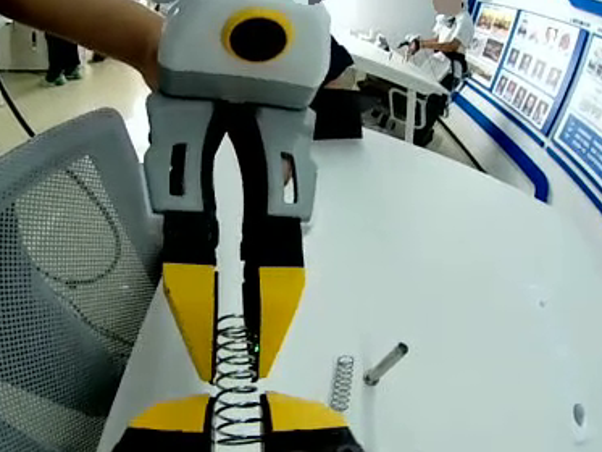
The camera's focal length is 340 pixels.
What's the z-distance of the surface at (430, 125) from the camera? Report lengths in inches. The depth is 99.1in.
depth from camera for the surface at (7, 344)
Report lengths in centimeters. It's roughly 16.7cm from the lens.
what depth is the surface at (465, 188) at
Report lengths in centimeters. Somewhere near 73.0cm.
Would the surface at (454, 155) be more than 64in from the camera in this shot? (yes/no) yes
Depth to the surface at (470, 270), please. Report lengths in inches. The camera is 19.0in from the surface at (470, 270).
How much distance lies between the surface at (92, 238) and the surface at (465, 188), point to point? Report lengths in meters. Roughly 0.746m.
